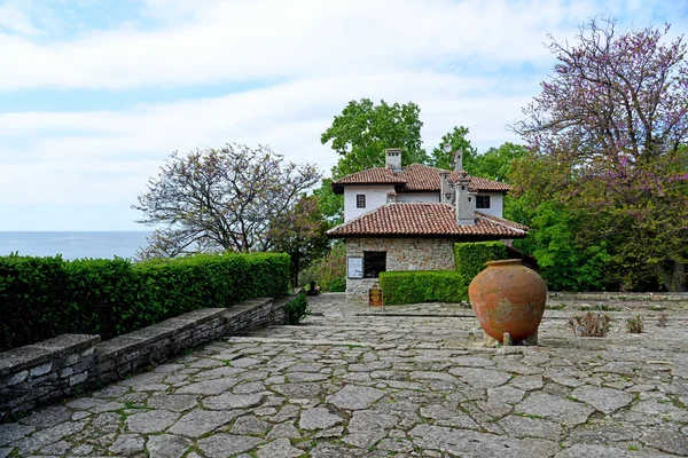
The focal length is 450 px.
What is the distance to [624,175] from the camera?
16.9m

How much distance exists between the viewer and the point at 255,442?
3.11m

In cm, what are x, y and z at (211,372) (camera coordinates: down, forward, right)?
(155, 488, -142)

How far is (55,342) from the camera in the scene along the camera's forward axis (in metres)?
4.14

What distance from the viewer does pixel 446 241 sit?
17891 millimetres

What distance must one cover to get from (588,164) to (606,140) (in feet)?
4.15

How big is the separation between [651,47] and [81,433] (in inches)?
831

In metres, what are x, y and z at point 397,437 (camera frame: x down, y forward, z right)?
(1.46, 3.17, 0.37)

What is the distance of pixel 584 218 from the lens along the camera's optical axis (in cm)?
2025

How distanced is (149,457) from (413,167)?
27.3 m

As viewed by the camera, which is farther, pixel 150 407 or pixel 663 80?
pixel 663 80

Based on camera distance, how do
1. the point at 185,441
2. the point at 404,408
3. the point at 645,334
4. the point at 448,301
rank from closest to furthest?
the point at 185,441 → the point at 404,408 → the point at 645,334 → the point at 448,301

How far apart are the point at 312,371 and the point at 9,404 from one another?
2629 mm

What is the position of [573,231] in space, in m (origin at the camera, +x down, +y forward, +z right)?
(0.13, 20.19, 10.22)

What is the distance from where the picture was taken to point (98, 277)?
496 cm

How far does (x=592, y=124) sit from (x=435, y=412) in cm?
1793

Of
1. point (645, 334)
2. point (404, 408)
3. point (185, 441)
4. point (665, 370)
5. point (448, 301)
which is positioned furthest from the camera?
point (448, 301)

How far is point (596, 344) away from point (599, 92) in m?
15.0

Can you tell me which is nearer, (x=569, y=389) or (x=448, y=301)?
(x=569, y=389)

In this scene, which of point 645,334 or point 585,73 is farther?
point 585,73

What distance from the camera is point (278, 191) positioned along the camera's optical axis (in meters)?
21.8

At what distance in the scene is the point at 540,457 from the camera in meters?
2.87

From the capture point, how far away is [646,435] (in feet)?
10.4
